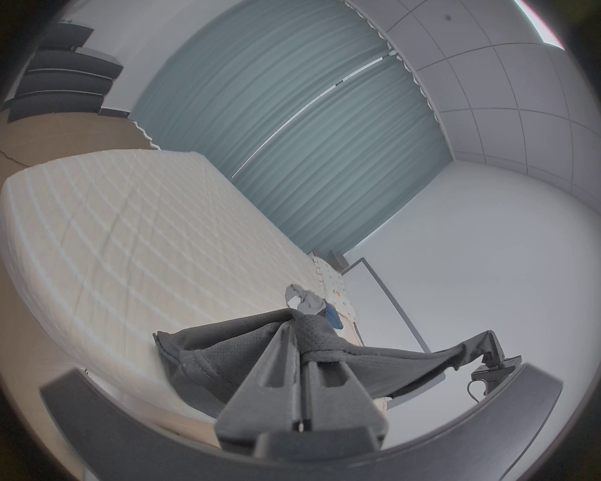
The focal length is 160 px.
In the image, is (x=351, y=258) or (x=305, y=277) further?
(x=351, y=258)

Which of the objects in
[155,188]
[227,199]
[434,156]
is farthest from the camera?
[434,156]

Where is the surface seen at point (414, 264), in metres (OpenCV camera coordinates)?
(1.092, 0.235, 1.346)

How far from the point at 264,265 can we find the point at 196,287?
1.528 ft

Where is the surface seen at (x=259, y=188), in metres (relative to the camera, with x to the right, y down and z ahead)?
(-0.434, -0.556, 1.693)

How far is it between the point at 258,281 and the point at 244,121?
5.076 ft

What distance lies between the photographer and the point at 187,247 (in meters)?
0.523

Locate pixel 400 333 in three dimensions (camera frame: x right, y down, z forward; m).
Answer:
(0.771, 0.721, 1.017)

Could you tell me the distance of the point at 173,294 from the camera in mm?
370

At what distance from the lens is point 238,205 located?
1.154m

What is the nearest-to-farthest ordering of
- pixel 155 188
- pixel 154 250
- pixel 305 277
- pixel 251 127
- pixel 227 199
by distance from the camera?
pixel 154 250
pixel 155 188
pixel 227 199
pixel 305 277
pixel 251 127

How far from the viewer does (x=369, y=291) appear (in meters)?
1.492

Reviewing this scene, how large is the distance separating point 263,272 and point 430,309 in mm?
1256

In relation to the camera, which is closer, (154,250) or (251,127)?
(154,250)

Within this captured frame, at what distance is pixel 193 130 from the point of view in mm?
1310

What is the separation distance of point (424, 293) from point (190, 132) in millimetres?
2688

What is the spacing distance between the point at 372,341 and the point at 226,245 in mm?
1298

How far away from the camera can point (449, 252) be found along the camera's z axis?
113.0 cm

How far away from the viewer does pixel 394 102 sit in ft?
4.428

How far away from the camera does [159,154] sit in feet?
2.219

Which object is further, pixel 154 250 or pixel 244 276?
pixel 244 276

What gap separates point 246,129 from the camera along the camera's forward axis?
1.393 m

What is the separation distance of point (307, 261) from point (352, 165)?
1.169 m
